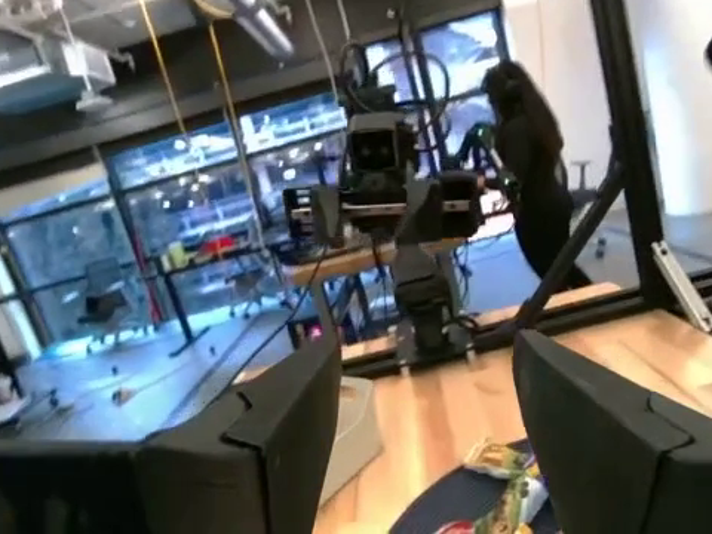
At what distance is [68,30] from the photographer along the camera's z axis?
3926mm

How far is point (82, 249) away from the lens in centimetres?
483.5

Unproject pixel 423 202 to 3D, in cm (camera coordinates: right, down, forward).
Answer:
(6.0, -5.7, 42.2)

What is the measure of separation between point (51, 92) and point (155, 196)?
116.7 centimetres

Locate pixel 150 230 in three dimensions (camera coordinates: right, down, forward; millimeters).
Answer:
(-1967, -348, 4745)

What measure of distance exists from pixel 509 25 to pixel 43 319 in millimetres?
5200

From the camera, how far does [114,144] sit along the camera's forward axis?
4.67 m

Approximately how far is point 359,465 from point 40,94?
4909mm

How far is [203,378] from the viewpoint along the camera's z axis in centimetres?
356.3

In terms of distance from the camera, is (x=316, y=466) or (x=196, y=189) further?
(x=196, y=189)

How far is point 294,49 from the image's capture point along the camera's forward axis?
4.38m

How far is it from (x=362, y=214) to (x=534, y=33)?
4.27 m

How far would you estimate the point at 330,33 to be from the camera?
4.34 metres

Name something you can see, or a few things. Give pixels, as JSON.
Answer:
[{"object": "person", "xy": [531, 147]}]

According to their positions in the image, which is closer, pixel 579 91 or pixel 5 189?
pixel 579 91

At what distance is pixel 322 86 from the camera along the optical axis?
14.563 feet

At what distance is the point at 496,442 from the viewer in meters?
0.53
